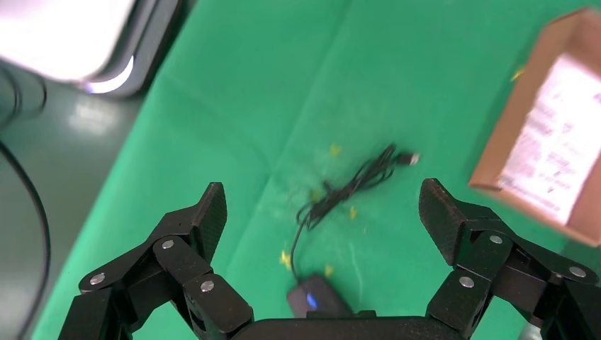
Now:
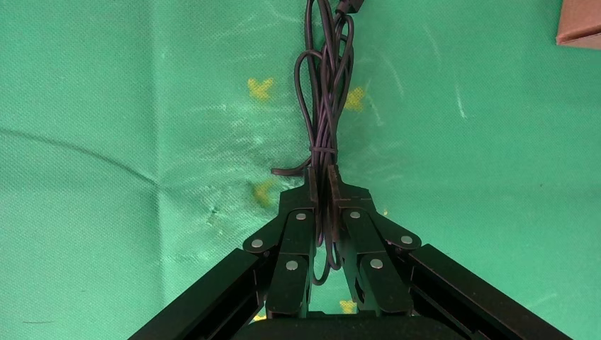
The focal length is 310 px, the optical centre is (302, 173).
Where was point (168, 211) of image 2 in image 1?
[271, 186]
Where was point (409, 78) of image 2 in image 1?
[399, 172]
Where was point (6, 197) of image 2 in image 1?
[209, 149]
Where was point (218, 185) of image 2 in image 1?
[298, 183]
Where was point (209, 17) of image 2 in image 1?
[328, 112]
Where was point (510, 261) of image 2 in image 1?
[416, 283]
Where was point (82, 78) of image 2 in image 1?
[266, 114]
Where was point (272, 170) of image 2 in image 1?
[323, 186]
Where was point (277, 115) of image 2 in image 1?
[337, 164]
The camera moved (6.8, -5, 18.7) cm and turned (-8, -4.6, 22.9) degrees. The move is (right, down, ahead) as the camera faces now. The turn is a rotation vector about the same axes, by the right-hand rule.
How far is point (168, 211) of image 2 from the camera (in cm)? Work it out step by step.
Match in image 1: (271, 186)
Lens distortion: small
Corrected for the turn = (271, 186) rotated by (8, 4.6, -22.9) degrees = (294, 150)
Shift in x = 294 − 168 = 126 px
Pixels from centre = 294 − 302 = -8 px
Depth = (focal length × move right − pixels from centre × move ahead) / shift = (310 × 6.8 − (-8) × 18.7) / 126 = (2108 − (-149.6)) / 126 = 2257.6 / 126 = 17.9 cm
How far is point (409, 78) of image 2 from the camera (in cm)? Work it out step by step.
Match in image 1: (399, 172)
Lens distortion: small
Corrected for the turn = (399, 172) rotated by (8, 4.6, -22.9) degrees = (411, 84)
Shift in y = 84 − 78 = 6 px, too small to triangulate
Depth by eye ≈ 18.6 cm
